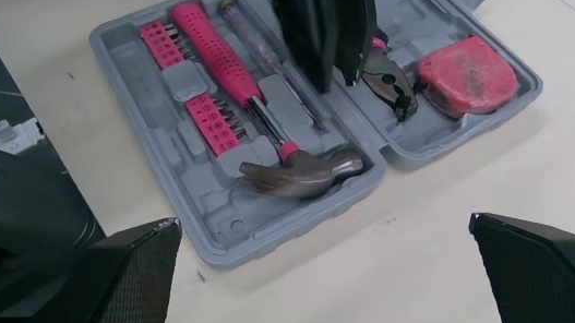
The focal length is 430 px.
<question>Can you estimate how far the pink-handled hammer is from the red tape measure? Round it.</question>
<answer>About 16 cm, straight-line.</answer>
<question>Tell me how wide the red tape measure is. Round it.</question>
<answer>Looks like 6 cm.</answer>
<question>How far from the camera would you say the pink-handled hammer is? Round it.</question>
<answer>Looks like 29 cm.</answer>
